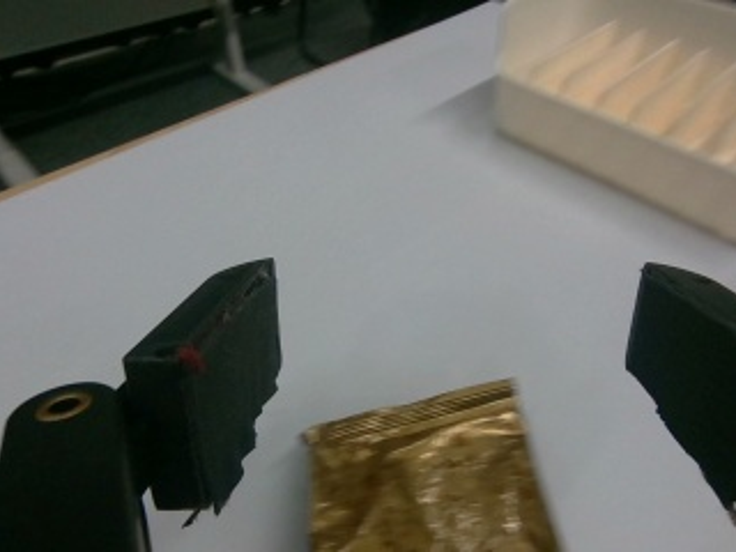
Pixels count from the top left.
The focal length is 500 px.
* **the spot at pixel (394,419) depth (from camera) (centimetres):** 19.2
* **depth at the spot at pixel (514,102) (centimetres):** 35.1
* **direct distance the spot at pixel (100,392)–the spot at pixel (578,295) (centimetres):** 25.3
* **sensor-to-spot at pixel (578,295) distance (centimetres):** 27.0
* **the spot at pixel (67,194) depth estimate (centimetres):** 33.6
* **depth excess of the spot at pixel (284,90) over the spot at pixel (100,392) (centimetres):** 37.1
